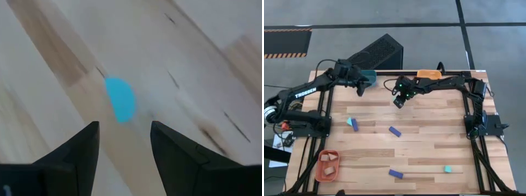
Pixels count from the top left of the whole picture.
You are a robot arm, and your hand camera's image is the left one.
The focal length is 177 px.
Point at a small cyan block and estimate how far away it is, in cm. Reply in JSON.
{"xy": [121, 99], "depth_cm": 16.2}
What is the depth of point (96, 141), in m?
0.097
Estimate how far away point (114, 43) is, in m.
0.171
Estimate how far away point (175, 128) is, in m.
0.149
